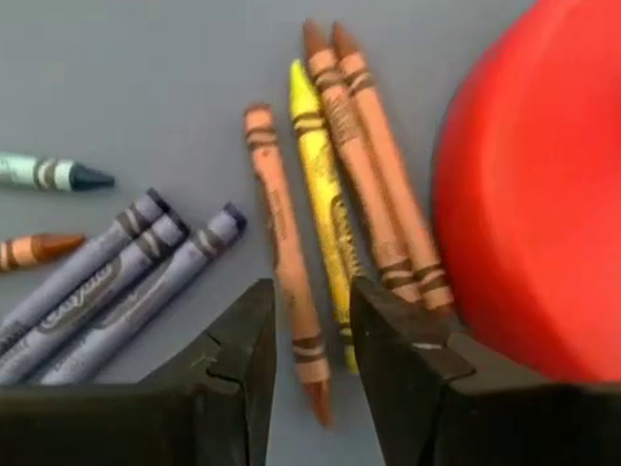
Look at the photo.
From the camera's view, the space between the yellow crayon at 342,264 and the orange-brown crayon at 10,254 lies on which side of the orange-brown crayon at 10,254, left or right?
right

If someone at the camera is told to take the rightmost of the two, which do they pick, the yellow crayon at 342,264 or the orange-brown crayon at 10,254?
the yellow crayon

If you rotated this photo by 180 degrees, would the yellow crayon at 342,264 be the lower of the two, compared with the brown crayon at 261,135?
no

